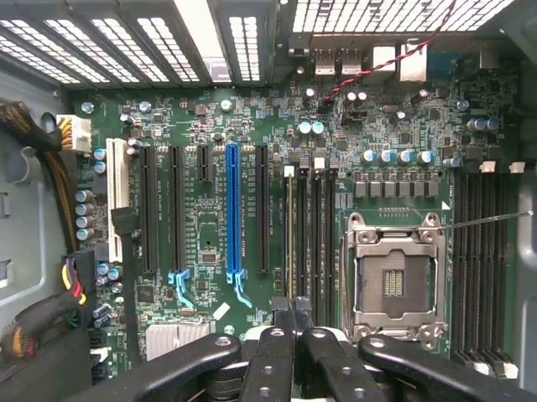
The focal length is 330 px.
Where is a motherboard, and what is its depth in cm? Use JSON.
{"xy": [282, 190], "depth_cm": 23.9}
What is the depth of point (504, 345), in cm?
24.3
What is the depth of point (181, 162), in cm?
23.5
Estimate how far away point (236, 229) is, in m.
0.236
